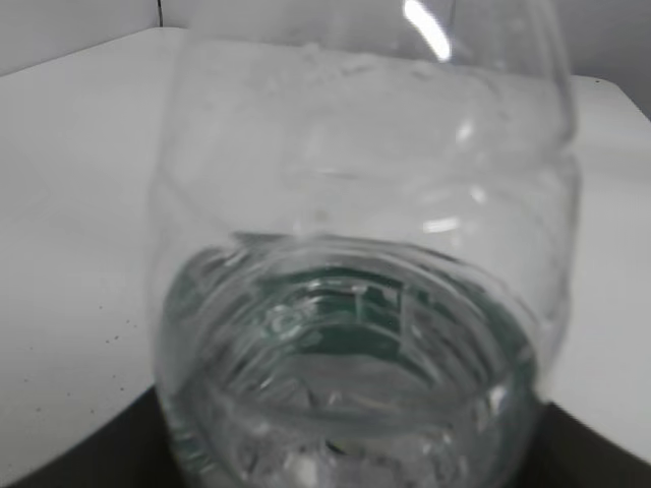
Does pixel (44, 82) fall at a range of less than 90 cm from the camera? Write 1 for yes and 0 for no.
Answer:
1
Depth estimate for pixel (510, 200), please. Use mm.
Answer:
315
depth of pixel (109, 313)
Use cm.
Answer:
20.9
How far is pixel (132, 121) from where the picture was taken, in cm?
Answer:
38.6
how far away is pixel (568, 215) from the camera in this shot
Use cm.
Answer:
30.6
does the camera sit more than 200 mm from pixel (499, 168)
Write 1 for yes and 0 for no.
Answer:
1
